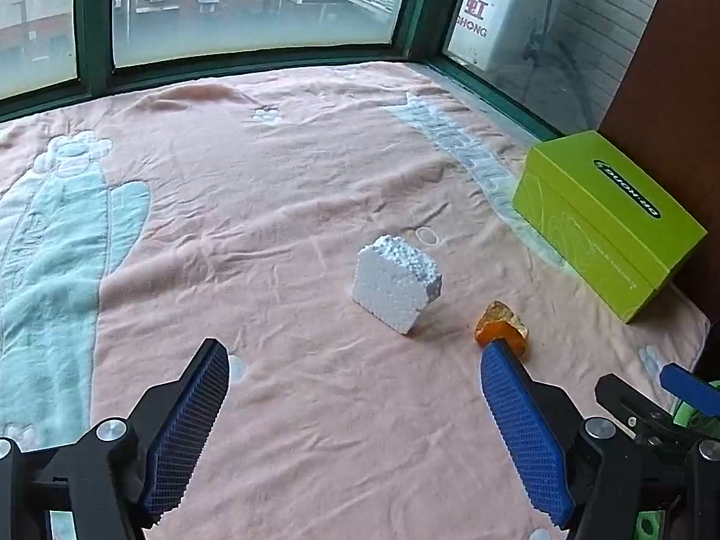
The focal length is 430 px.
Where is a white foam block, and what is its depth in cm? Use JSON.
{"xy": [396, 281], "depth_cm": 31.1}
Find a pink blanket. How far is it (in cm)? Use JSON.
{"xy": [354, 516], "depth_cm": 22.1}
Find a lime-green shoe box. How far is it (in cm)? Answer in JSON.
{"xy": [624, 234], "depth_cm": 36.3}
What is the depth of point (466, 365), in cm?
32.0
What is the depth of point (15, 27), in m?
0.403
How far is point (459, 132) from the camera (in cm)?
62.4
